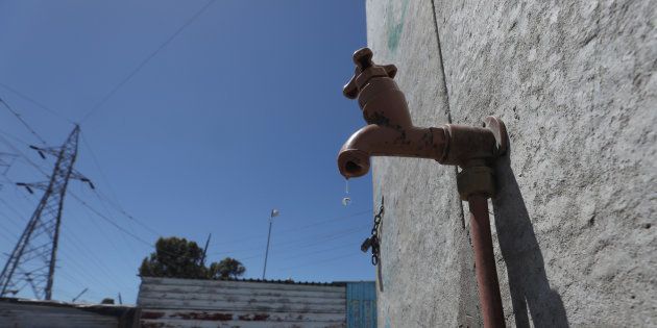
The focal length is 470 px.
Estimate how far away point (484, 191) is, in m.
0.522
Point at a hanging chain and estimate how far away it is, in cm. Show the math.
Location: (373, 237)
Endpoints: (372, 265), (382, 203)
Apparent span = √((382 − 372)² + (265 − 203)²) = 63 px
Actual span ≈ 15.0 cm
Depth = focal length × actual span ÷ apparent span = 470 × 15.0 ÷ 63 = 111.9 cm
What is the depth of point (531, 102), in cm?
49.2
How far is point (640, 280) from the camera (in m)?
0.386
